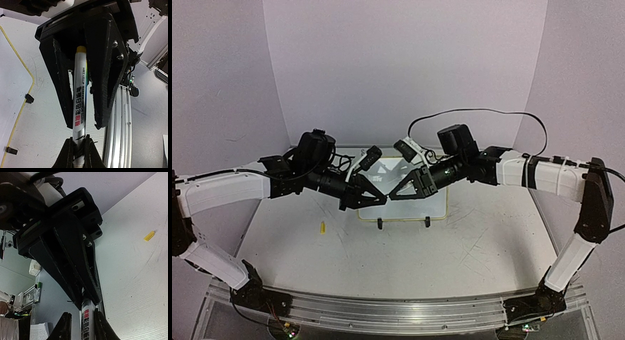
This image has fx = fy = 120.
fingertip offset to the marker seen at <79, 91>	0.000 m to the left; 0.040 m up; 0.019 m forward
